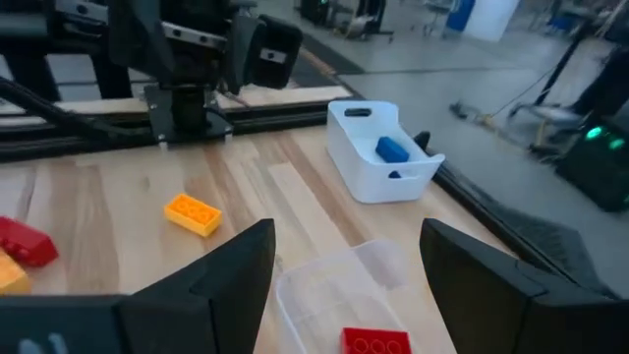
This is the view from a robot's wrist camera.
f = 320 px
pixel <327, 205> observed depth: 19.0 inches
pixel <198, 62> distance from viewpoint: 11.0 inches
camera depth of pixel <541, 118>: 122.6 inches
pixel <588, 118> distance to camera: 109.2 inches
